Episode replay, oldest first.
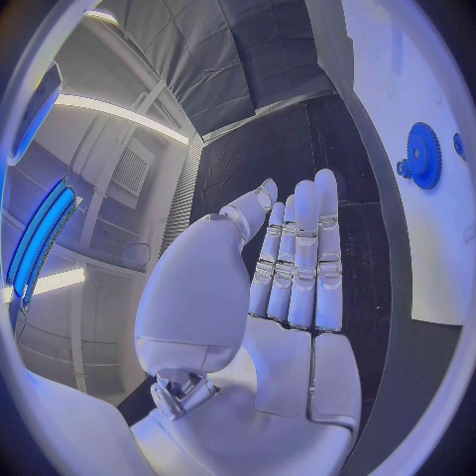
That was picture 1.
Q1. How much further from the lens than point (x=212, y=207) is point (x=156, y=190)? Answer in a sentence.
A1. The depth of point (x=156, y=190) exceeds that of point (x=212, y=207) by 27 inches.

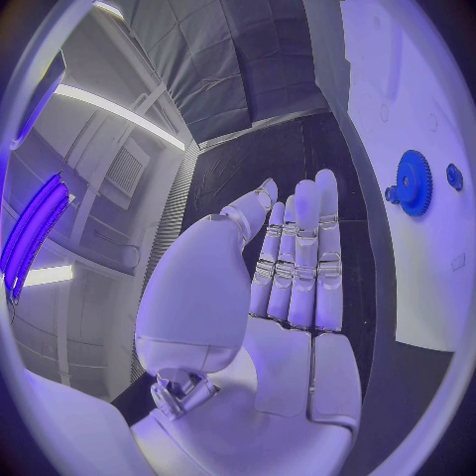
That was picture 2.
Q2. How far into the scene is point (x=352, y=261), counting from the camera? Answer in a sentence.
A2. The depth of point (x=352, y=261) is 21 inches.

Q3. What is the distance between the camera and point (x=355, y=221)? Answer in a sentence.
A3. In camera coordinates, point (x=355, y=221) has a depth of 23 inches.

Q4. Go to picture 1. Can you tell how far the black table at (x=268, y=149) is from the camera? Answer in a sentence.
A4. Measured from the camera, the black table at (x=268, y=149) is 35 inches away.

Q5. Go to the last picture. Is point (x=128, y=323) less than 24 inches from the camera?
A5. nope

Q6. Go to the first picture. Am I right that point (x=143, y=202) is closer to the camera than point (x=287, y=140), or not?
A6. nope

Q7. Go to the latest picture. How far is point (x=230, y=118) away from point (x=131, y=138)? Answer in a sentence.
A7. The actual distance between point (x=230, y=118) and point (x=131, y=138) is close to 65 inches.

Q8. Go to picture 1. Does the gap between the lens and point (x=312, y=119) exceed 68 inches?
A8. nope

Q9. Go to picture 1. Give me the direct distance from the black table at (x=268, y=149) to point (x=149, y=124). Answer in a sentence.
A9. The straight-line distance between the black table at (x=268, y=149) and point (x=149, y=124) is 57 inches.

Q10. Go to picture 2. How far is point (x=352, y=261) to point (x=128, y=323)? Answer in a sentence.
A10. The 3D distance between point (x=352, y=261) and point (x=128, y=323) comes to 79 inches.

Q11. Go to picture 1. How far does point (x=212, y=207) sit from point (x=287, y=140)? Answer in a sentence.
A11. The distance of point (x=287, y=140) from point (x=212, y=207) is about 27 inches.

